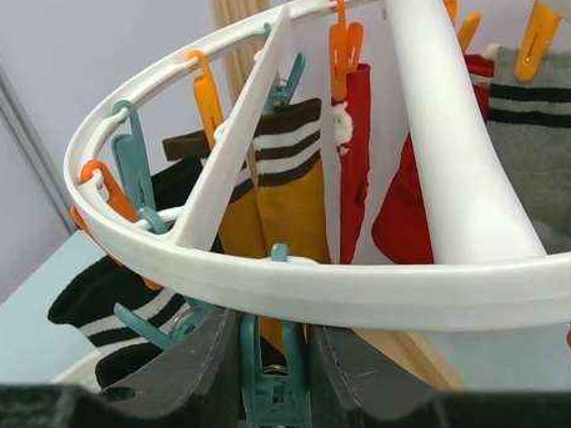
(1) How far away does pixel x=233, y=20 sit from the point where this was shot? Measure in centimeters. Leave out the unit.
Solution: 40.9
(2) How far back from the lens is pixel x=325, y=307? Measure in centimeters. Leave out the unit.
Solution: 11.4
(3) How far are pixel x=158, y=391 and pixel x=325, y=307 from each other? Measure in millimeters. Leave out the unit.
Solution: 49
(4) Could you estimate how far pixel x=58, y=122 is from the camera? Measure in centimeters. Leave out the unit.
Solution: 86.0
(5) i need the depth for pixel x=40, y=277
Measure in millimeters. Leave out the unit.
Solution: 898
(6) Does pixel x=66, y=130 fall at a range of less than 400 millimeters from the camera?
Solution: No
